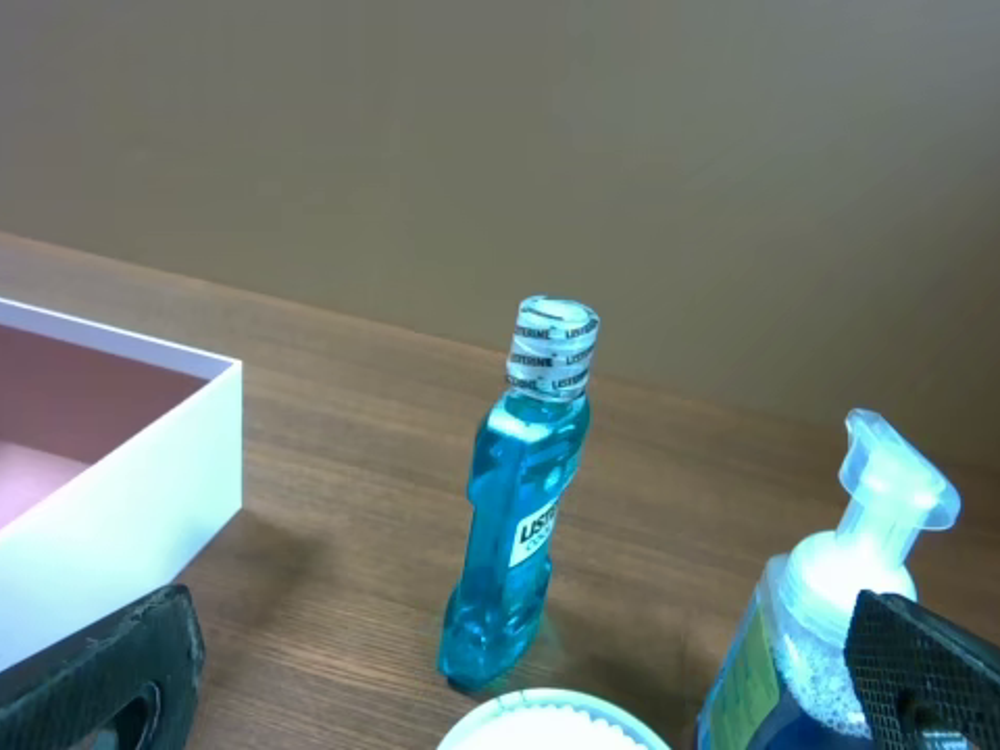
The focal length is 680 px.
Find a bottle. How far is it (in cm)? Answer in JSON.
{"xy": [536, 423], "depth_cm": 25.1}
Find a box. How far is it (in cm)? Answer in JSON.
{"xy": [63, 419], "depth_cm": 36.9}
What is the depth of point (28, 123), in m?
0.613
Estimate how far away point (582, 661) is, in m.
0.328
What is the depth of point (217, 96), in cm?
57.7
